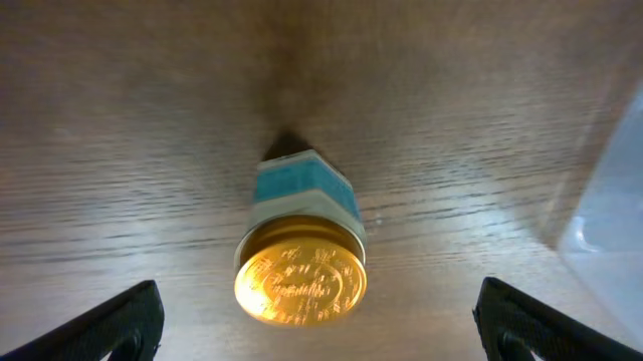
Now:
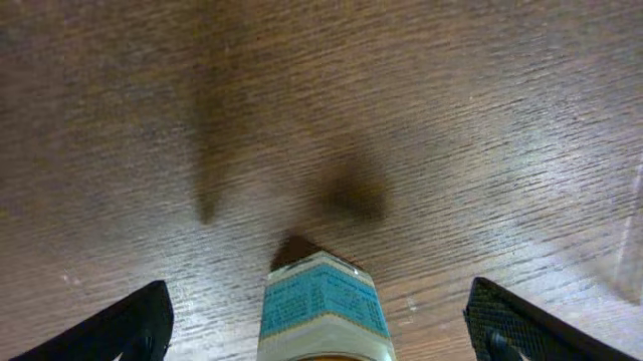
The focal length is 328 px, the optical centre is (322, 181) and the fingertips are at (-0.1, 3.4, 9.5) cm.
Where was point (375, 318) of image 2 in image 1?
[352, 207]
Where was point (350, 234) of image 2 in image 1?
[339, 139]
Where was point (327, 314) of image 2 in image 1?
[315, 188]
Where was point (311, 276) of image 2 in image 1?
[301, 165]
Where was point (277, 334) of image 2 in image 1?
[270, 200]
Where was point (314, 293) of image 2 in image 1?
[305, 176]
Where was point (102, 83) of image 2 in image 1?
out of view
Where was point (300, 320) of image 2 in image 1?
[292, 192]
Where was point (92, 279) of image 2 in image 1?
[88, 138]
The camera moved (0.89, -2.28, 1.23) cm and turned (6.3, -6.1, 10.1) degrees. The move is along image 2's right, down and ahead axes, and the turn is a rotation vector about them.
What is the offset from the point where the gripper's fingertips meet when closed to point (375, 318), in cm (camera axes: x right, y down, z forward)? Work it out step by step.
Same point in image 1: (352, 207)
Lens distortion: small
Corrected for the turn = (352, 207) rotated by (-6.3, 6.1, -10.1) degrees = (396, 235)
Parallax in y = 235 − 318 = -83 px
Pixels from centre = 235 − 181 = 54 px
Depth = (focal length × move down − pixels from centre × move ahead) / parallax = (328 × (-2.28) − 54 × 1.23) / (-83) = (-747.84 − 66.42) / (-83) = -814.26 / (-83) = 9.8 cm
Right of the camera = (x − centre x) × depth / focal length = (375 − 322) × 9.8 / 328 = 1.6 cm
Down from the camera = (y − centre y) × depth / focal length = (318 − 181) × 9.8 / 328 = 4.1 cm
Offset = (right, down, depth) − fingertips = (1.6, 4.1, 9.8) − (-0.1, 3.4, 9.5) = (1.7, 0.7, 0.3) cm
Would the fingertips close on that exact spot? yes
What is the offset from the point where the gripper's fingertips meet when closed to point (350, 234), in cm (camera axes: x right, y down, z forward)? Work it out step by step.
Same point in image 1: (339, 139)
Lens distortion: small
Corrected for the turn = (339, 139) rotated by (-6.3, 6.1, -10.1) degrees = (369, 169)
Parallax in y = 169 − 234 = -65 px
Pixels from centre = 169 − 181 = -12 px
Depth = (focal length × move down − pixels from centre × move ahead) / parallax = (328 × (-2.28) − (-12) × 1.23) / (-65) = (-747.84 − (-14.76)) / (-65) = -733.08 / (-65) = 11.3 cm
Right of the camera = (x − centre x) × depth / focal length = (350 − 322) × 11.3 / 328 = 1.0 cm
Down from the camera = (y − centre y) × depth / focal length = (234 − 181) × 11.3 / 328 = 1.8 cm
Offset = (right, down, depth) − fingertips = (1.0, 1.8, 11.3) − (-0.1, 3.4, 9.5) = (1.1, -1.6, 1.8) cm
Would the fingertips close on that exact spot? no
